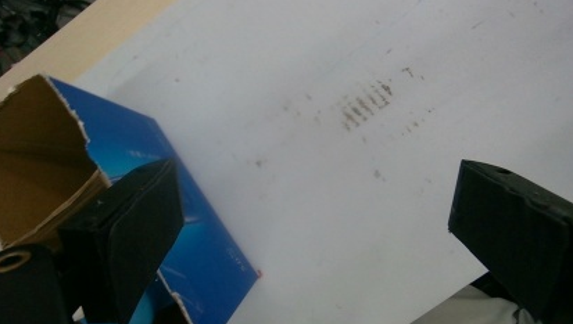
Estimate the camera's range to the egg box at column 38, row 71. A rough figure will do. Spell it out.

not in view

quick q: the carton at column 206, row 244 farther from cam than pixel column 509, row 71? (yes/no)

no

